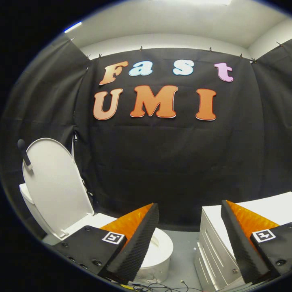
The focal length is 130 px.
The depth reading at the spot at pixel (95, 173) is 1.33 m.
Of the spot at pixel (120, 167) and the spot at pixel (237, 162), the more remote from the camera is the spot at pixel (120, 167).
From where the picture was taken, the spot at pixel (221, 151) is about 0.94 m away.
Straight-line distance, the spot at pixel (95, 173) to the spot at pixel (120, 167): 0.37 m.
